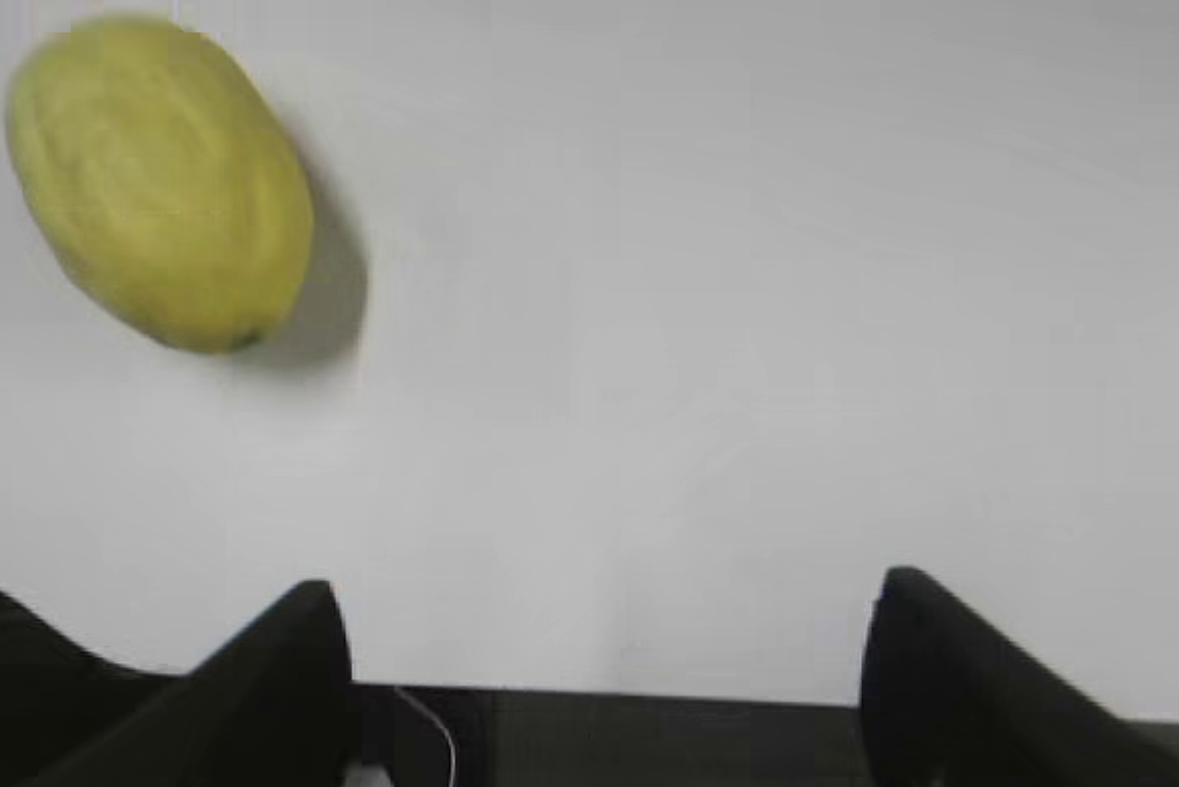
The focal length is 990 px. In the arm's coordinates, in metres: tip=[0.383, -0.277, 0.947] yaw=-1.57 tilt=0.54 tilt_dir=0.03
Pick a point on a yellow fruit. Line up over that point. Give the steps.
Yellow fruit: pixel (156, 162)
Where the gripper would land: (616, 602)
Gap right in the picture ≈ -0.104 m
Gap up in the picture ≈ 0.104 m
Picture right, in the arm's axes = (cos(yaw), sin(yaw)) = (cos(-1.57), sin(-1.57)) = (0.001, -1.000)
Picture up, in the arm's axes = (-sin(yaw), cos(yaw)) = (1.000, 0.001)
Move = gap right * picture right + gap up * picture up = -0.104 * (0.001, -1.000) + 0.104 * (1.000, 0.001) = (0.104, 0.104) m
Goal = tip + move = (0.383, -0.277) + (0.104, 0.104) = (0.487, -0.173) m
Length of the move = sqrt(0.104^2 + 0.104^2) = 0.147 m
Already lined up (within 0.02 m)? 0.147 >= 0.02, so no
